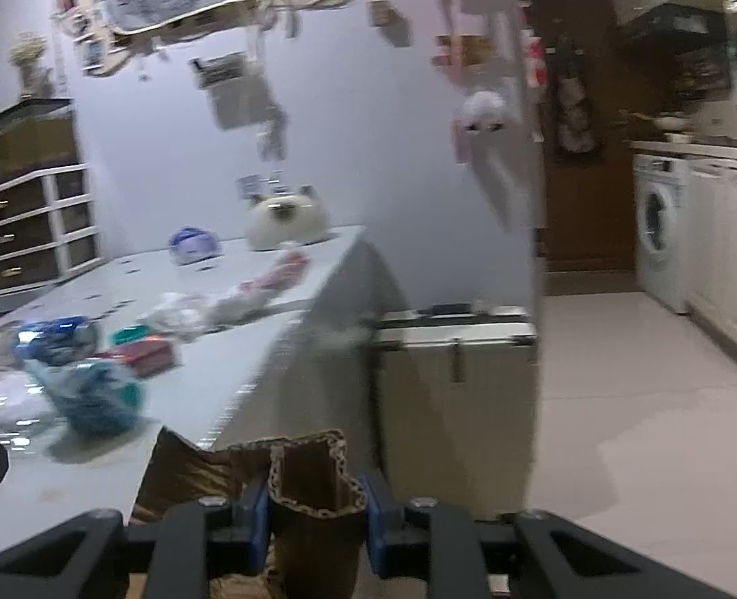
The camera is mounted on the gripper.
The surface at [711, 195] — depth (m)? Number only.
1.91
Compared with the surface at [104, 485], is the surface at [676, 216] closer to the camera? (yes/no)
no
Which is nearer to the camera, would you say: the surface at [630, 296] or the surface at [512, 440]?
surface at [512, 440]
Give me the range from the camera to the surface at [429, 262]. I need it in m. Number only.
1.21
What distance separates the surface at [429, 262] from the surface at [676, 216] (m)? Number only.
1.85
